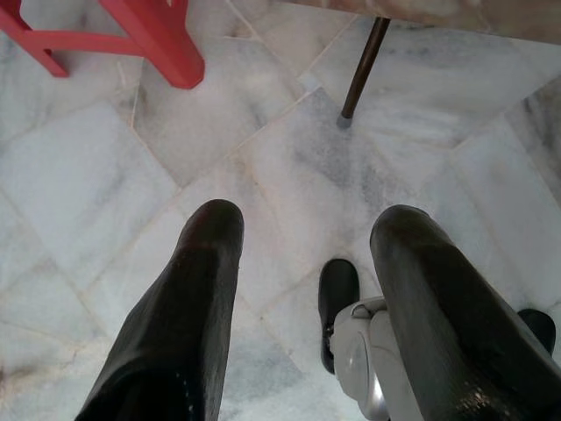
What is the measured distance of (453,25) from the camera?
413 mm

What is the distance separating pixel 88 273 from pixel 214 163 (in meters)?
0.329

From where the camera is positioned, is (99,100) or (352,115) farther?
(99,100)

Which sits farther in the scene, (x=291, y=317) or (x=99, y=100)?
(x=99, y=100)

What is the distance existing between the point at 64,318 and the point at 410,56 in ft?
2.773

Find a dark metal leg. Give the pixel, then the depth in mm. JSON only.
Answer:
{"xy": [365, 66], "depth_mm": 544}

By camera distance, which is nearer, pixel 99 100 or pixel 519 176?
pixel 519 176

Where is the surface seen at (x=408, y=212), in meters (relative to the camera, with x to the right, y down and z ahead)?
(0.034, 0.000, 0.097)

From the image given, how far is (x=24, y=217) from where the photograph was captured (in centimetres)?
72.1

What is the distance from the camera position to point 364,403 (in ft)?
0.961

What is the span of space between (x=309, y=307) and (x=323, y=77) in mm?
437

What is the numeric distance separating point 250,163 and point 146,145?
8.45 inches

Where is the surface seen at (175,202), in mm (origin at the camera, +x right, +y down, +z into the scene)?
(-211, -17, 689)

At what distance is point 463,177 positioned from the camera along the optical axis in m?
0.651

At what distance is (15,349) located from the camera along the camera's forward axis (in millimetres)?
696

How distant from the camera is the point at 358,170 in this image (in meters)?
0.665

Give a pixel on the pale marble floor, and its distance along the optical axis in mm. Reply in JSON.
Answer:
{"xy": [132, 201], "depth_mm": 698}

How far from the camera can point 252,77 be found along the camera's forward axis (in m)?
0.700

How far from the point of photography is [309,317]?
64.5 cm
